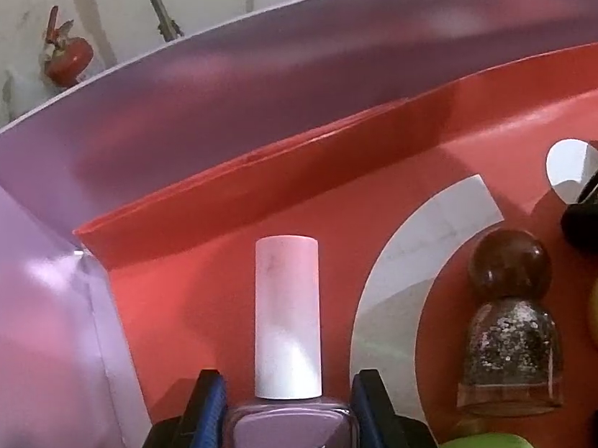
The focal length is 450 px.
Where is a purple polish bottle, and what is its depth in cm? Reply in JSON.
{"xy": [291, 442], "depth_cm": 10.6}
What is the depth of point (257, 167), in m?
0.132
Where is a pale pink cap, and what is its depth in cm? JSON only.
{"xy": [288, 319], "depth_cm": 12.1}
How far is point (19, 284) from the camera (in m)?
0.111
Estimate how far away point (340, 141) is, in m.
0.135
